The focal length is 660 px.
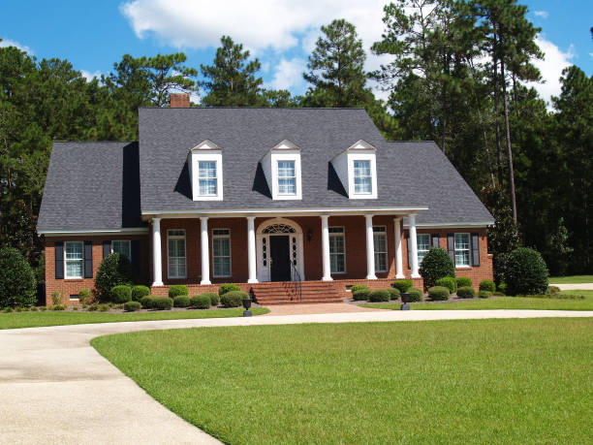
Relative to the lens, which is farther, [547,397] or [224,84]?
[224,84]

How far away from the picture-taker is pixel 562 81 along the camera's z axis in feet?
176

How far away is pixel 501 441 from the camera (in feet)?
20.9

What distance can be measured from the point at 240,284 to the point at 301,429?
2130 cm

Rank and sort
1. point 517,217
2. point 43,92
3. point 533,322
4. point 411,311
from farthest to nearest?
point 517,217
point 43,92
point 411,311
point 533,322

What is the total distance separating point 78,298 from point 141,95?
26.4 metres

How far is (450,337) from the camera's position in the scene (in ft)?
46.6

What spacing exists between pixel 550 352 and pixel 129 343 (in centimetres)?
865

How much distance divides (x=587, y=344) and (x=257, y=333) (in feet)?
24.2

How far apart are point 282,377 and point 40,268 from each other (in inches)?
1154

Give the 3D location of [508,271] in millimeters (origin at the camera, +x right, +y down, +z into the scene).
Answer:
(9743, 2274, 30250)

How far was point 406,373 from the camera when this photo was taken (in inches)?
391

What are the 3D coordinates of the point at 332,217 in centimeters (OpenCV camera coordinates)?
(173, -23, 3127)

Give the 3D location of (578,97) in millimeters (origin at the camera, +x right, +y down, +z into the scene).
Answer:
(22102, -9781, 51438)

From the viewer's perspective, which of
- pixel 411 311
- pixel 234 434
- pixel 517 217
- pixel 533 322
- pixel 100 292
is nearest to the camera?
pixel 234 434

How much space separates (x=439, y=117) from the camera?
176 ft

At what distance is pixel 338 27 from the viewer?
53562mm

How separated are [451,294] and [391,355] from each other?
59.8ft

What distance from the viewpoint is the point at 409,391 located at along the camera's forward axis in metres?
8.68

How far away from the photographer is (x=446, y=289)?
1056 inches

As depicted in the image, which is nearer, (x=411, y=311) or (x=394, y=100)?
(x=411, y=311)

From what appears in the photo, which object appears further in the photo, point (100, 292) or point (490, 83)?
point (490, 83)

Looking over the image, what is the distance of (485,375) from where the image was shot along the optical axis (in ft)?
31.7
